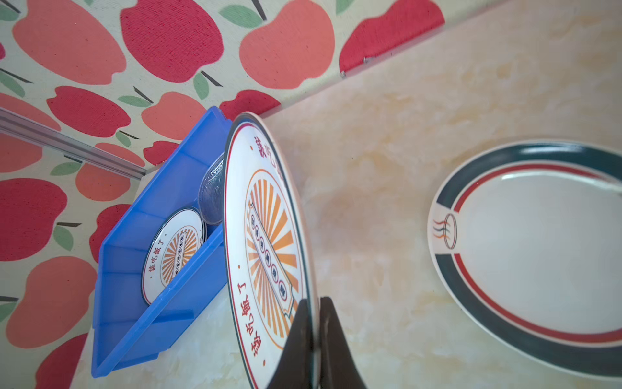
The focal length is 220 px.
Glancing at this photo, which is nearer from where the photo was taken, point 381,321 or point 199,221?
point 381,321

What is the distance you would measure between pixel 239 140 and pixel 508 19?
1.257ft

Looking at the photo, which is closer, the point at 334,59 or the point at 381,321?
the point at 381,321

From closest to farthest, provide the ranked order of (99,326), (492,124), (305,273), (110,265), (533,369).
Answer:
(305,273) → (533,369) → (492,124) → (99,326) → (110,265)

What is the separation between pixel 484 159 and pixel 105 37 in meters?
0.62

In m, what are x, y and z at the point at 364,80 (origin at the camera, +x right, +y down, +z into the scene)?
(0.088, -0.171, 0.378)

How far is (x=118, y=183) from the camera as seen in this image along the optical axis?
2.329 feet

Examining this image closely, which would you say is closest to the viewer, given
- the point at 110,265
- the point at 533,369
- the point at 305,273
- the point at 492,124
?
the point at 305,273

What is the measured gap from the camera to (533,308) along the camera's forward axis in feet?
0.61

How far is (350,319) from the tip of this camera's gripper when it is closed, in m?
0.20

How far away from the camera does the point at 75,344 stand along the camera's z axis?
0.56 metres

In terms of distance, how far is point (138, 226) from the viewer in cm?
45.7

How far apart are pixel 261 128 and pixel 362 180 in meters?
0.22

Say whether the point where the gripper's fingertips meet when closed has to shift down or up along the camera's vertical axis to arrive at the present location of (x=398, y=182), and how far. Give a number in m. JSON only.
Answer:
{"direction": "up", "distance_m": 0.054}

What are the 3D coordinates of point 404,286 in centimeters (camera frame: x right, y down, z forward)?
(10.1, 10.5, 24.2)

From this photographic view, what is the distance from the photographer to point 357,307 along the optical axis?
0.844 feet

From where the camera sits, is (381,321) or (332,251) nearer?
(381,321)

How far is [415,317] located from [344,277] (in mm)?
86

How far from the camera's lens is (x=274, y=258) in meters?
0.15

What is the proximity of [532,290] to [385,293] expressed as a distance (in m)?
0.13

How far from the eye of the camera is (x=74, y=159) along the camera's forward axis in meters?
0.63

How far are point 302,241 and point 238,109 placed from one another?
517 mm

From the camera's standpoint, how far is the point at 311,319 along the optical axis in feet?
0.25

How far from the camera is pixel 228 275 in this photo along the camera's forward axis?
0.714 ft

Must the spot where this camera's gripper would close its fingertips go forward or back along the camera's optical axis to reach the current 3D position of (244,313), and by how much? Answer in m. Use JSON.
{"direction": "forward", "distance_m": 0.097}

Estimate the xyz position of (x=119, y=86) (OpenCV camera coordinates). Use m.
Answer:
(-0.425, -0.202, 0.472)

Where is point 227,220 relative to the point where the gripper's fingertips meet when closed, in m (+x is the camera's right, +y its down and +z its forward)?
(-0.087, -0.017, 0.127)
